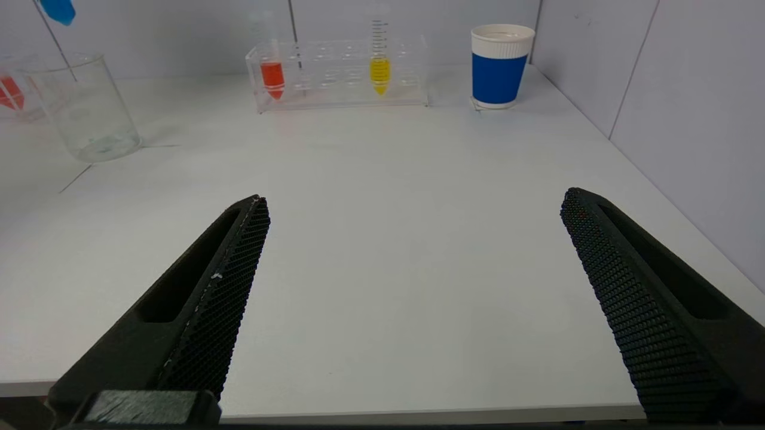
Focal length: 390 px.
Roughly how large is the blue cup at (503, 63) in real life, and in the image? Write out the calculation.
Physical size ≈ 10.8 cm
Edge pixels: (503, 24), (503, 108)
Size in the image = 108 − 24 = 84 px
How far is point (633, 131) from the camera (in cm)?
39.8
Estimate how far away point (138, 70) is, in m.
0.67
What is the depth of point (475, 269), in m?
0.29
